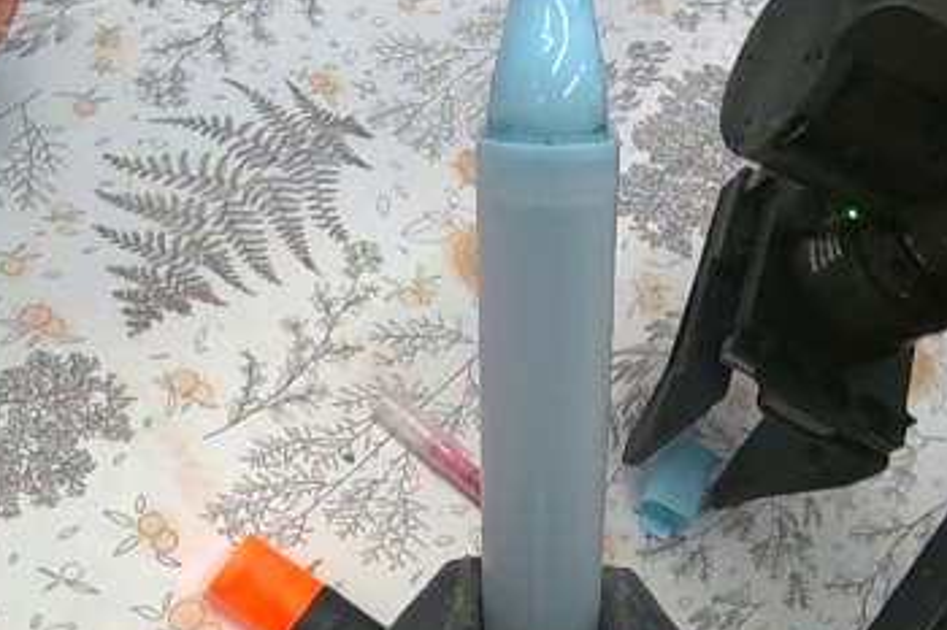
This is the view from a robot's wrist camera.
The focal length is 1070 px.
Drawing a vertical line through the light blue cap near (675, 477), how many of the orange cap near (261, 585) and the light blue cap near (675, 477) lie strictly to its right in the picture: one or none?

None

Counting objects from the left edge of the photo, would the light blue cap near (675, 477) be counted before the orange cap near (261, 585)?

No

